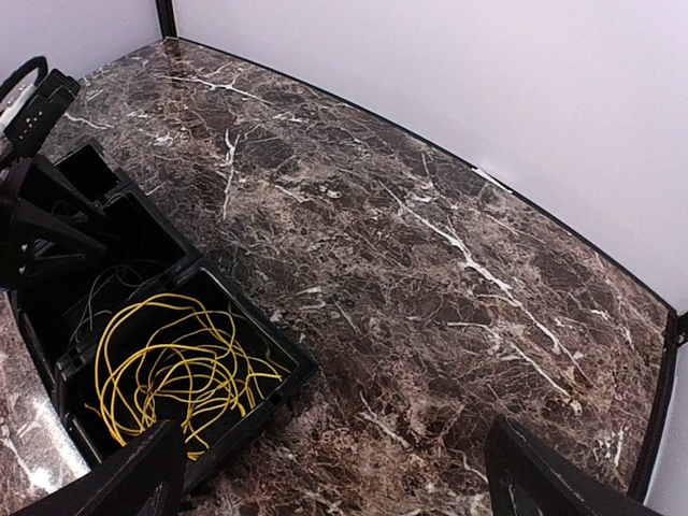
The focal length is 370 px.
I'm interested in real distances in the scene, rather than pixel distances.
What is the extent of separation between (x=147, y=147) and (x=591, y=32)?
1.883 ft

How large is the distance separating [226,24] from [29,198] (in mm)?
595

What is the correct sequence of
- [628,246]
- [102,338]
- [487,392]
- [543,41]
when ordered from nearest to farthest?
[102,338]
[487,392]
[543,41]
[628,246]

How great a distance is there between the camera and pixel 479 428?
0.275 meters

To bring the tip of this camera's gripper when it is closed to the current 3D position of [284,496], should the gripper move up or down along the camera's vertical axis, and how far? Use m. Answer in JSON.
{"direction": "down", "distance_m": 0.127}

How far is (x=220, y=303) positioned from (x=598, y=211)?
466mm

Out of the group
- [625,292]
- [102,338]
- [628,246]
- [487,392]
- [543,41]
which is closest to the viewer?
[102,338]

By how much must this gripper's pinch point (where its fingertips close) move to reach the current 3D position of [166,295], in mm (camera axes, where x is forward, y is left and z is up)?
(145, 117, 27)

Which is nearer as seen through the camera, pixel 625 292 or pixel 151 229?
pixel 151 229

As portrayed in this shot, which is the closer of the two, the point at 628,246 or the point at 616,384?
the point at 616,384

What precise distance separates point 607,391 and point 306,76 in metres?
0.642

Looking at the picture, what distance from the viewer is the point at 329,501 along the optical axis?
0.237 metres

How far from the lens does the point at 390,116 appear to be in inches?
21.32

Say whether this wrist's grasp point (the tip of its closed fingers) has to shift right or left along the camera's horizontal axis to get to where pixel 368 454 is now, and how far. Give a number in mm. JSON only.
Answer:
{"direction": "right", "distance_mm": 27}

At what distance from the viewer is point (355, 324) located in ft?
1.074

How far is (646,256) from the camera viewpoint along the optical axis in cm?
37.8

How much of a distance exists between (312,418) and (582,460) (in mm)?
256

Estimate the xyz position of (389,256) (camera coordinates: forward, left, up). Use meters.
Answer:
(0.373, -0.057, 0.003)

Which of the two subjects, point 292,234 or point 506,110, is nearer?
point 292,234

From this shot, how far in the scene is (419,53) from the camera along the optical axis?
438mm

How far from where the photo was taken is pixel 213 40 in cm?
68.0

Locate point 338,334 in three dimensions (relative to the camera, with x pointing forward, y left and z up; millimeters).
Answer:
(320, -4, -67)

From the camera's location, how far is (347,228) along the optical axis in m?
0.390

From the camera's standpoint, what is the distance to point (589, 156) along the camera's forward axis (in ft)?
1.210

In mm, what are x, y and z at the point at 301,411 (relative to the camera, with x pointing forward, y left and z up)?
(278, 26, -122)

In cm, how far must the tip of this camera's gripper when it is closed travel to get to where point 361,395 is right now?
20.7

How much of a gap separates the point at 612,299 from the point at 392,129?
1.228 feet
